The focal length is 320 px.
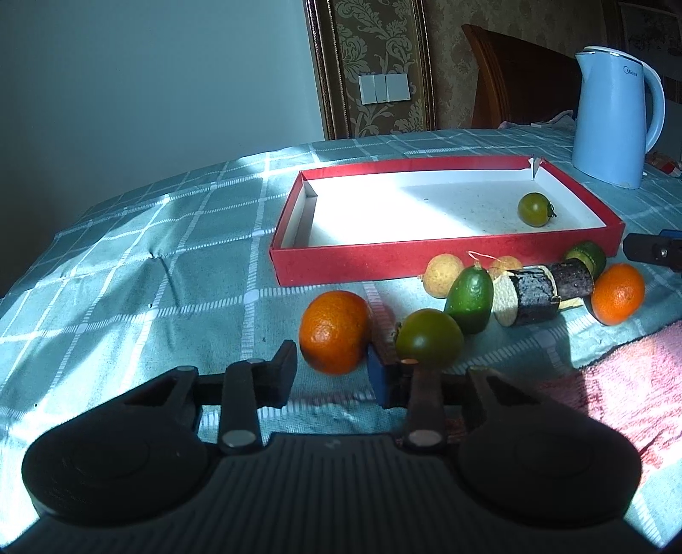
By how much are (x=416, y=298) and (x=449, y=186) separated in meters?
0.203

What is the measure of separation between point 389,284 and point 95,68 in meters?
0.928

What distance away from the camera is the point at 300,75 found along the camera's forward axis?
2.486ft

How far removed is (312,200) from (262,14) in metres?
0.673

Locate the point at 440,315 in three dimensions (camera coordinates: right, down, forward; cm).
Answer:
(5.6, 2.3, 15.7)

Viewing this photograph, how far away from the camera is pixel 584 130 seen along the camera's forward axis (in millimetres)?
369

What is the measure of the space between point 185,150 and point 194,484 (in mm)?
900

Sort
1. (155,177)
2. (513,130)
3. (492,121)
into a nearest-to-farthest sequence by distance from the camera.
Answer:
(513,130)
(155,177)
(492,121)

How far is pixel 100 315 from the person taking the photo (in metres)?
0.241

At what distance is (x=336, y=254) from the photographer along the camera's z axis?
21.9 cm

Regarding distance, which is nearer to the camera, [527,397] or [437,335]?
[527,397]

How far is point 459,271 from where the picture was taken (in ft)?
0.641

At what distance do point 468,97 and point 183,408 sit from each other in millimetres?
1312

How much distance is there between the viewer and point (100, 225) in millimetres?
458

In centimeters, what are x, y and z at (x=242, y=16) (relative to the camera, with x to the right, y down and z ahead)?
(-23.8, -67.3, 62.1)

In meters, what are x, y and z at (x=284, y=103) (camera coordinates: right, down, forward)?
(-0.132, -0.460, 0.789)

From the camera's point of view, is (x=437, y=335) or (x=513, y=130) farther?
(x=513, y=130)

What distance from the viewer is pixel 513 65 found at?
3.034ft

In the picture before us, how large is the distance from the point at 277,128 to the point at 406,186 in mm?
594

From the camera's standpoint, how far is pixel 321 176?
0.375 m

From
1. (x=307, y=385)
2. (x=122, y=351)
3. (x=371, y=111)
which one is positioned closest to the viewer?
(x=307, y=385)

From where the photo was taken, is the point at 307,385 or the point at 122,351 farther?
the point at 122,351

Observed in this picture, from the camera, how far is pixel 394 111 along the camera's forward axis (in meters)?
0.884
